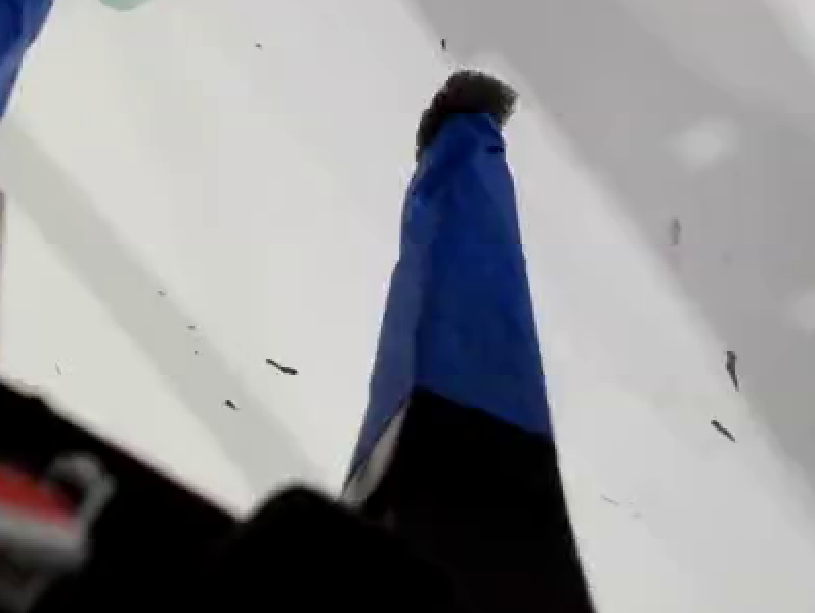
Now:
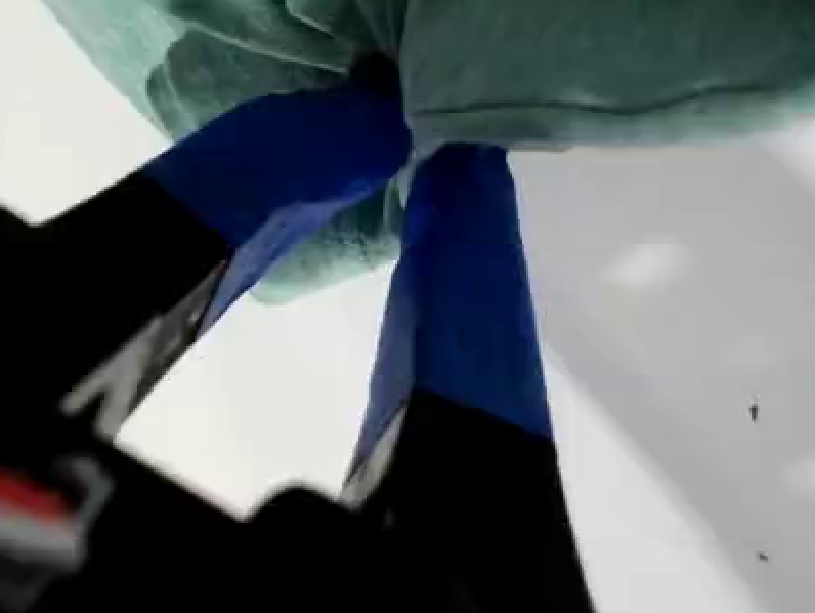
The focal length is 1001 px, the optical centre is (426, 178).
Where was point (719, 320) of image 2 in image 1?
out of view
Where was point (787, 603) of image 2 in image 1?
[522, 173]
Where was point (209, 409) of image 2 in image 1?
[163, 160]
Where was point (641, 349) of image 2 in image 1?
out of view
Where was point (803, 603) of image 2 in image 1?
[531, 168]
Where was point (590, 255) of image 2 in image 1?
out of view
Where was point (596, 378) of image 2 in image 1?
[385, 10]
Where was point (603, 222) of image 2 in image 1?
out of view
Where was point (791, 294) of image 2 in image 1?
out of view
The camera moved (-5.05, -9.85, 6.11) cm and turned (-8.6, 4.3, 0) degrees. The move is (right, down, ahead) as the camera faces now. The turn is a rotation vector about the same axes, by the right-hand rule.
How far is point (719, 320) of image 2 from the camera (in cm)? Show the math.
Match in image 1: out of view, so can't triangulate
Estimated depth ≈ 13.0 cm
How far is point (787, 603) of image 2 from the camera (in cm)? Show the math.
Match in image 1: (522, 173)
Lens distortion: small
With the camera's turn undone = (522, 173) rotated by (8.6, -4.3, 0) degrees = (447, 22)
Disparity in y = 22 − 603 = -581 px
Pixels from centre = 22 − 178 = -156 px
Depth = (focal length × move down − pixels from centre × move ahead) ÷ disparity = (1001 × (-9.85) − (-156) × 6.11) ÷ (-581) = (-9859.85 − (-953.16)) ÷ (-581) = -8906.69 ÷ (-581) = 15.3 cm
